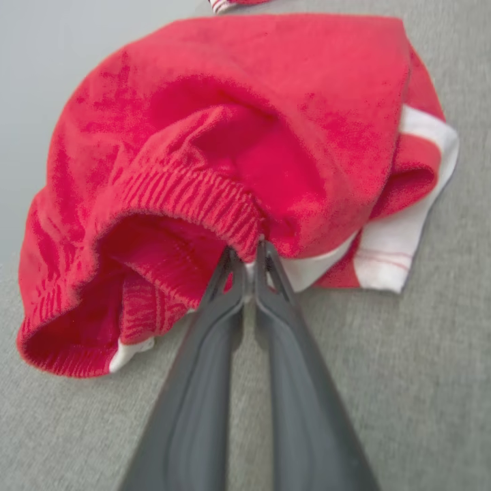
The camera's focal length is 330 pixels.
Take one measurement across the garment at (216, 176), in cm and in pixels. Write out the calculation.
Real span ≈ 19.5 cm
Endpoints: (26, 230), (442, 113)
Apparent span = √((442 - 26)² + (230 - 113)²) = 432 px
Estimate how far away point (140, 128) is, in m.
0.126
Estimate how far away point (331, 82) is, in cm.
11.4
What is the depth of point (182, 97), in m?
0.117
